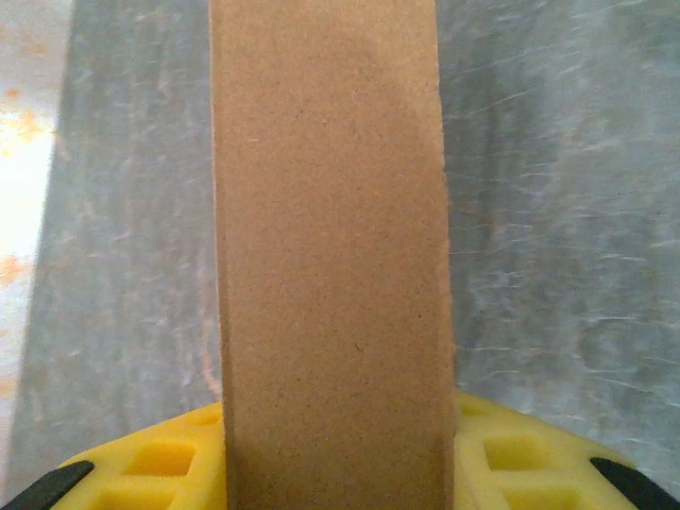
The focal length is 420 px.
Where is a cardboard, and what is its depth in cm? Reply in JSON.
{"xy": [332, 215], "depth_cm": 7.1}
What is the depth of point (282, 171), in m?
0.073
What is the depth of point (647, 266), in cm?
15.7
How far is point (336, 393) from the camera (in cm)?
6.9
